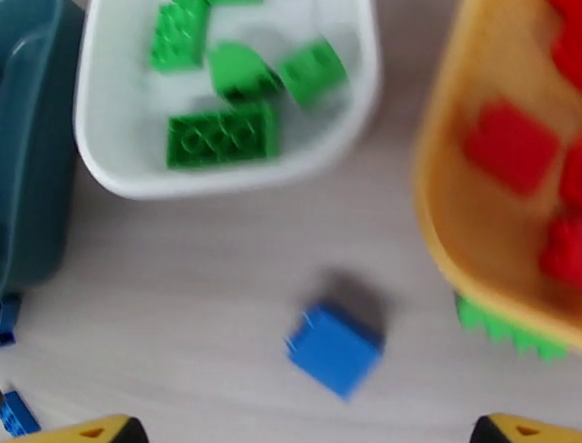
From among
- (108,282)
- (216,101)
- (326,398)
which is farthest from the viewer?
(108,282)

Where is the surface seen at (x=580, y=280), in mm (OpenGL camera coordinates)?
(137, -27, -164)

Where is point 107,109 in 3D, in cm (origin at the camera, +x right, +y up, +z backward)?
(-10.7, 6.5, -22.3)

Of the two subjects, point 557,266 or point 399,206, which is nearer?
point 557,266

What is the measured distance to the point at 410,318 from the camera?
0.711 ft

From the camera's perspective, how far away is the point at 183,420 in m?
0.255

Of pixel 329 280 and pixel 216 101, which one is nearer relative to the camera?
pixel 329 280

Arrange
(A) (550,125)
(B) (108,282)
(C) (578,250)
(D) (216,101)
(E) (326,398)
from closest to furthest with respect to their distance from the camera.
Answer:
(C) (578,250)
(A) (550,125)
(E) (326,398)
(D) (216,101)
(B) (108,282)

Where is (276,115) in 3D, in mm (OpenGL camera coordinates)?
(-9, 61, -239)

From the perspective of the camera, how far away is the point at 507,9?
0.665ft

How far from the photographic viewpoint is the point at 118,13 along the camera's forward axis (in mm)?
227

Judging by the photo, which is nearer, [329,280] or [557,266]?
[557,266]

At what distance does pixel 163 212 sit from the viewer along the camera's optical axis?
0.262m

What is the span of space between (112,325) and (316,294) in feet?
0.490

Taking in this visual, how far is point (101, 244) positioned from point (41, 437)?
22.4cm

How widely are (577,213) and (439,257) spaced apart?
0.088m

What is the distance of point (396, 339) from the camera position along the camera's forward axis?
0.218 metres

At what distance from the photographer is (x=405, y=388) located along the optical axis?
216mm

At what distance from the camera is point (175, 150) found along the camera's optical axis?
23.5cm

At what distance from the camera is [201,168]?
228 millimetres

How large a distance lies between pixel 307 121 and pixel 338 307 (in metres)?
0.105

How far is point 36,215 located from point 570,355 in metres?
0.340

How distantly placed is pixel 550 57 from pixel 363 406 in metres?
0.230
